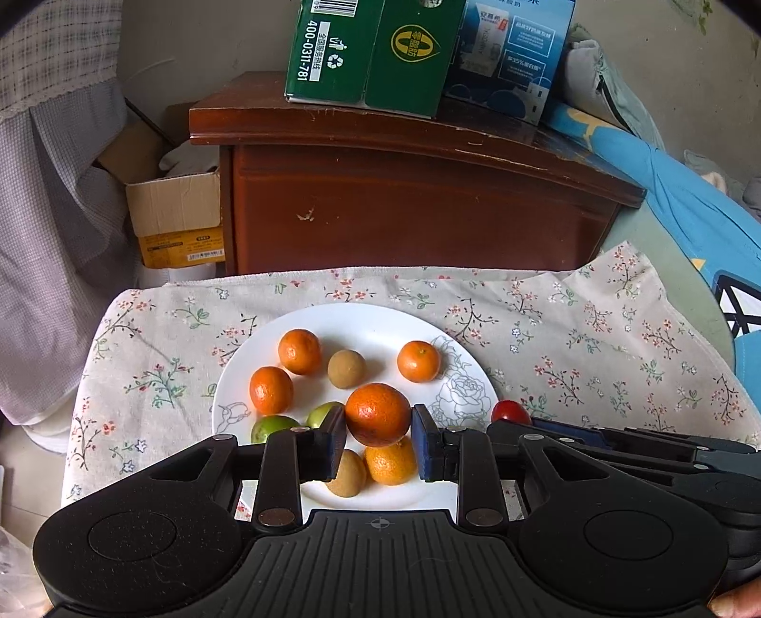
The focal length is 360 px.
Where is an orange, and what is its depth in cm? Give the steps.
Position in the image: (379, 415)
Edge pixels: (377, 382), (377, 446)
Apparent size = 446 − 382 = 64 px
Physical size ≈ 2.7 cm
Distance from the camera = focal length × physical size / apparent size = 360 × 2.7 / 64 = 15.2 cm
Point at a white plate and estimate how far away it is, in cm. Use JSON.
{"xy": [461, 398], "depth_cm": 26.6}
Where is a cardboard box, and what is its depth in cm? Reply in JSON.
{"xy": [355, 52], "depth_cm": 19.4}
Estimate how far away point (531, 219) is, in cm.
35.2
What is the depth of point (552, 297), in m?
0.398
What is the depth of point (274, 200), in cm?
27.5
